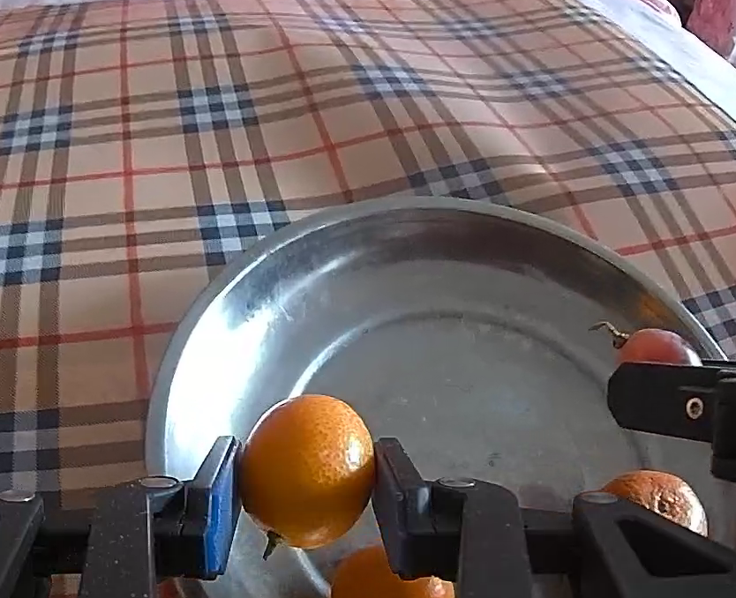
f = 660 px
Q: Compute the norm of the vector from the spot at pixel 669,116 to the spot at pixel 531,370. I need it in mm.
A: 210 mm
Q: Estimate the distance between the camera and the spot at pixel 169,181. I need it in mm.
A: 293 mm
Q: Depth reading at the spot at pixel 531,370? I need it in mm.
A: 246 mm
